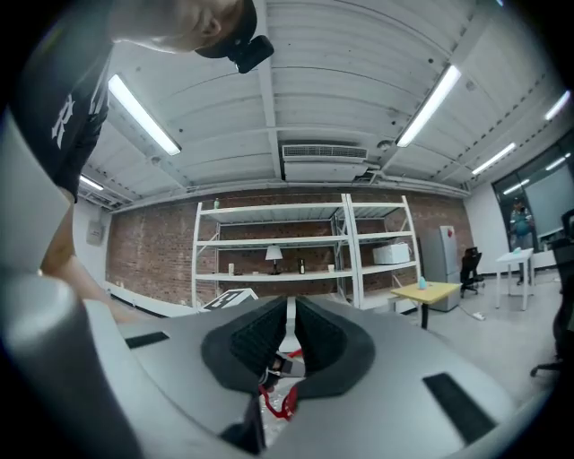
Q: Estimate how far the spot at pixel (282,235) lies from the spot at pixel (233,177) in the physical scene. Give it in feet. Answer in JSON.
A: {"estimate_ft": 5.5}
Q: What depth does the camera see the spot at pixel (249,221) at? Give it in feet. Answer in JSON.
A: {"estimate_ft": 7.6}
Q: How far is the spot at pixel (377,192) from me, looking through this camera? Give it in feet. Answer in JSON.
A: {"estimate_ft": 8.3}
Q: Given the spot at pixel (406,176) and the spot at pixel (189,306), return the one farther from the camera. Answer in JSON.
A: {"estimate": "spot at pixel (406,176)"}
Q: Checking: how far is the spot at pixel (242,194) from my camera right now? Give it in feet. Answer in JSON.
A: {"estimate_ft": 8.4}
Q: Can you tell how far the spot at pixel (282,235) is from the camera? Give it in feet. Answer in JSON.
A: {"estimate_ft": 7.7}
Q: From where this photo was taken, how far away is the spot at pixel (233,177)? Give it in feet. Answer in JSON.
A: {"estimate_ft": 8.9}
